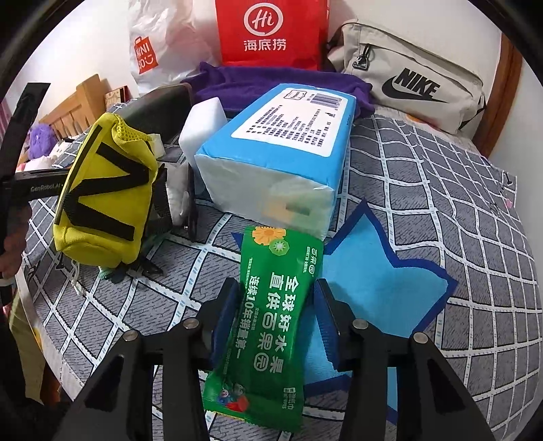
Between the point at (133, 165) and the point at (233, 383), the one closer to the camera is the point at (233, 383).
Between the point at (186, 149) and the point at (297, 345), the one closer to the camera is the point at (297, 345).
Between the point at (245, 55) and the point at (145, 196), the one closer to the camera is the point at (145, 196).
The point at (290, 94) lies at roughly 6.5 inches from the camera.
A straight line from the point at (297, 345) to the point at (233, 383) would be 1.5 inches long.
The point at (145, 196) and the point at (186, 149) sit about 1.8 inches from each other.
